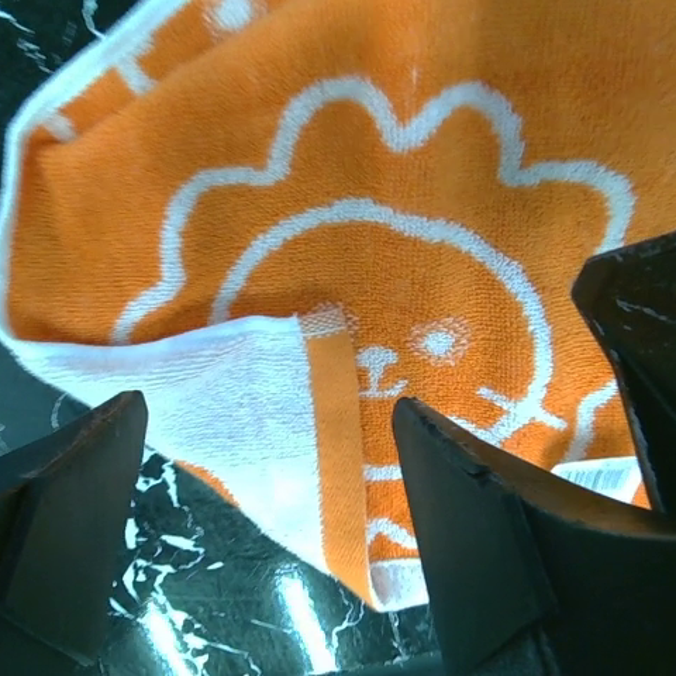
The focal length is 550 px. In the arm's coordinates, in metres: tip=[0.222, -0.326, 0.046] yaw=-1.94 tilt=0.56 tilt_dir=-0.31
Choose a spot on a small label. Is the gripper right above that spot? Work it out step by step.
Small label: at (614, 478)
Going straight down, the gripper lands at: (273, 380)
Gap right in the picture ~ 0.111 m
Gap up in the picture ~ -0.030 m
Picture right, in the arm's axes = (cos(yaw), sin(yaw)) = (cos(-1.94), sin(-1.94)) = (-0.361, -0.933)
Picture up, in the arm's axes = (-sin(yaw), cos(yaw)) = (0.933, -0.361)
Move = gap right * picture right + gap up * picture up = 0.111 * (-0.361, -0.933) + (-0.030) * (0.933, -0.361) = (-0.068, -0.093) m
New position = tip + move = (0.222, -0.326) + (-0.068, -0.093) = (0.154, -0.419) m
Distance to move = sqrt((-0.068)**2 + (-0.093)**2) = 0.115 m
Lined up (within 0.02 m)? 0.115 >= 0.02, so no
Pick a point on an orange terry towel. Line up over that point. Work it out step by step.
Orange terry towel: at (285, 217)
Going straight down, the gripper lands at: (273, 380)
Gap right in the picture ~ 0.002 m
Gap up in the picture ~ 0.050 m
Picture right, in the arm's axes = (cos(yaw), sin(yaw)) = (cos(-1.94), sin(-1.94)) = (-0.361, -0.933)
Picture up, in the arm's axes = (-sin(yaw), cos(yaw)) = (0.933, -0.361)
Move = gap right * picture right + gap up * picture up = 0.002 * (-0.361, -0.933) + 0.050 * (0.933, -0.361) = (0.046, -0.020) m
New position = tip + move = (0.222, -0.326) + (0.046, -0.020) = (0.268, -0.346) m
Distance to move = sqrt(0.046**2 + (-0.020)**2) = 0.050 m
Lined up already (within 0.02 m)? 0.050 >= 0.02, so no
